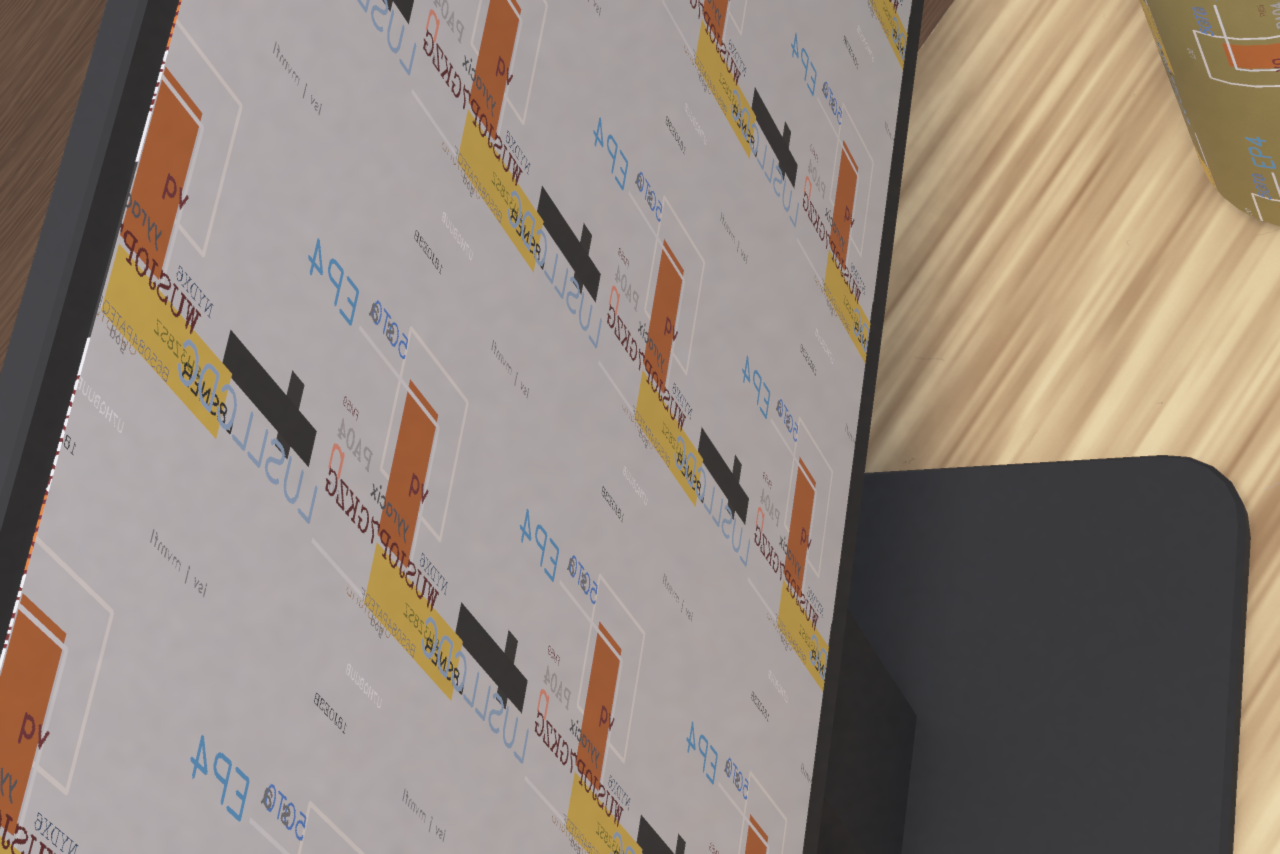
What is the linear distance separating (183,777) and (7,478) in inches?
2.58

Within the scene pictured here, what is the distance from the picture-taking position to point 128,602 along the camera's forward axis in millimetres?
501

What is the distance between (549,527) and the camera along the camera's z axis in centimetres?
65.3

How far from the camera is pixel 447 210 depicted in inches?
24.30

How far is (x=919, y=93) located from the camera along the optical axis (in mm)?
1038

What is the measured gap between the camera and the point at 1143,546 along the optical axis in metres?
0.909

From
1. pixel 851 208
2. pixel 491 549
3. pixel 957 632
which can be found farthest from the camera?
pixel 957 632

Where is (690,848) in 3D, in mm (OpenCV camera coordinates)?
(11, 94, 714)

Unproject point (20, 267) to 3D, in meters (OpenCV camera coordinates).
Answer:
(-0.406, -0.105, 2.101)

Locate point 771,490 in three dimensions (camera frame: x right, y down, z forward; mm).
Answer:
(32, 15, 777)

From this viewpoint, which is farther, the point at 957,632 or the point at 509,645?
the point at 957,632

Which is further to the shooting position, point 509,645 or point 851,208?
point 851,208

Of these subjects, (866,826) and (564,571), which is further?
(866,826)

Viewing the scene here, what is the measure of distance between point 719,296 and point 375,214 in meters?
0.177

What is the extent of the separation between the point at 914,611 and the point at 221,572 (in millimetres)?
425

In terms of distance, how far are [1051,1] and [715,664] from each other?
1.240 ft

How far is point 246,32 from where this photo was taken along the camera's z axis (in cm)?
54.8

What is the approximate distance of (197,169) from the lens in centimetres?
52.9

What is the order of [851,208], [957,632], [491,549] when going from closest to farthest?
[491,549] < [851,208] < [957,632]

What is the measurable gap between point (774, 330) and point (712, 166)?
5.2 centimetres

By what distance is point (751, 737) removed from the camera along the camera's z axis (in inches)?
29.68

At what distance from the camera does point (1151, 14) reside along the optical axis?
902mm

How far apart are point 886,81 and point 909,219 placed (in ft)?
0.437
